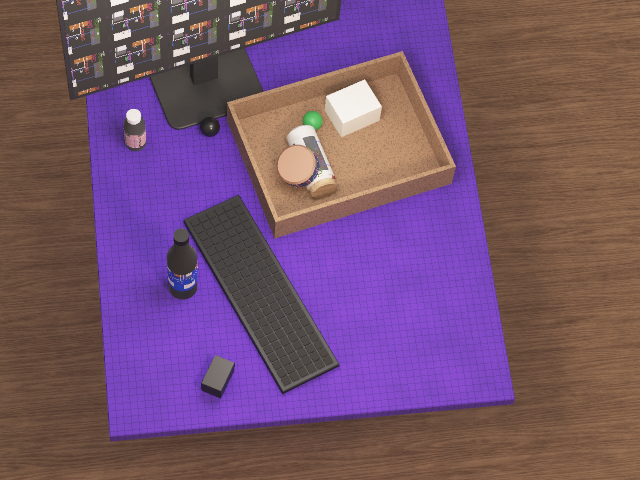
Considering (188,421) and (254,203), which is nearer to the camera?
(188,421)

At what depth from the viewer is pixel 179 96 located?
383.1 cm

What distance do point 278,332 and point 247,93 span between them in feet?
1.865

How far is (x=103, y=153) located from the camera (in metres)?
3.770

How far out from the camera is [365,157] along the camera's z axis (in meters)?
3.796

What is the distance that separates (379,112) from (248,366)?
25.04 inches

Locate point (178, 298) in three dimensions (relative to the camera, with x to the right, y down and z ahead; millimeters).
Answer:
(-288, 119, 3625)

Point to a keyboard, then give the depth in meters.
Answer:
(261, 294), 3.623 meters

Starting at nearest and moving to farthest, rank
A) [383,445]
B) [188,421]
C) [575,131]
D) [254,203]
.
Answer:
[188,421], [254,203], [383,445], [575,131]

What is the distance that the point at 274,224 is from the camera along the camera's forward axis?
3.653 m

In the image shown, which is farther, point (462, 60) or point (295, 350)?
point (462, 60)

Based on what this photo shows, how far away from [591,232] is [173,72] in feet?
3.948

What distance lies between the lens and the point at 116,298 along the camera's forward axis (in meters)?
3.621

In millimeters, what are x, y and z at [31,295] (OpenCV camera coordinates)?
(-694, 133, 4284)

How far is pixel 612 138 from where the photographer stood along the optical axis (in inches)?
179.84

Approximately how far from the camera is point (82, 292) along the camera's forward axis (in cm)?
429.5

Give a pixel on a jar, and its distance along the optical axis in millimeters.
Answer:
(325, 171), 3705 millimeters

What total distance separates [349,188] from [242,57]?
0.390 m

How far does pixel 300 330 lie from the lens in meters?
3.592
